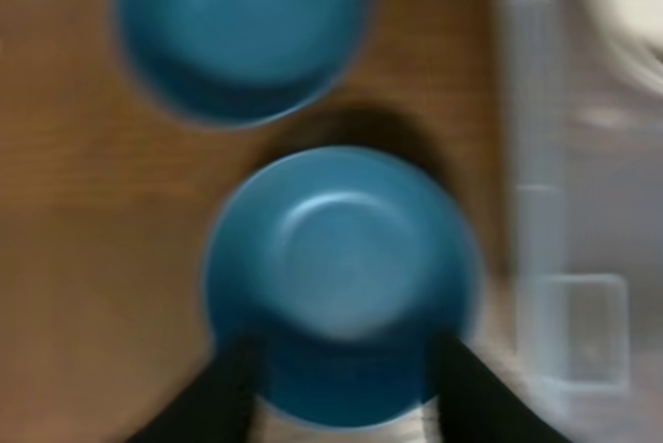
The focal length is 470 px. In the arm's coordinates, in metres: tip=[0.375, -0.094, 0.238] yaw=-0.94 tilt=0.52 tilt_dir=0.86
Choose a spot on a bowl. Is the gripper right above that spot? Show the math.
Bowl: at (341, 260)
Spot straight below the gripper: (375, 245)
Offset right in the picture ≈ -0.025 m
Offset up in the picture ≈ -0.012 m
Picture right, in the arm's axes = (cos(yaw), sin(yaw)) = (cos(-0.94), sin(-0.94)) = (0.590, -0.808)
Picture up, in the arm's axes = (-sin(yaw), cos(yaw)) = (0.808, 0.590)
Move = offset right * picture right + offset up * picture up = -0.025 * (0.590, -0.808) + (-0.012) * (0.808, 0.590) = (-0.024, 0.013) m
New position = tip + move = (0.375, -0.094) + (-0.024, 0.013) = (0.351, -0.081) m
Distance to move = sqrt((-0.024)^2 + 0.013^2) = 0.027 m
Lined up (within 0.02 m)? 0.027 >= 0.02, so no
